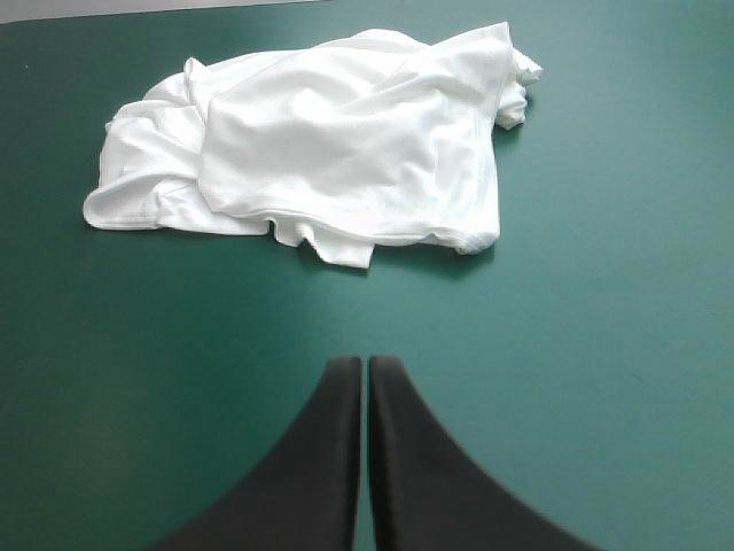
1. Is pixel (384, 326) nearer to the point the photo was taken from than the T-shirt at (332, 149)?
Yes.
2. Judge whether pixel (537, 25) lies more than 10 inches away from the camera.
Yes.
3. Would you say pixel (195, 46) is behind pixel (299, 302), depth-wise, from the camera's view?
Yes.
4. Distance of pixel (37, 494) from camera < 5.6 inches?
No.
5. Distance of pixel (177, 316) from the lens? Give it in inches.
The depth is 13.2 inches.
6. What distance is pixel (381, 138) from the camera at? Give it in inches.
Depth: 15.5 inches.
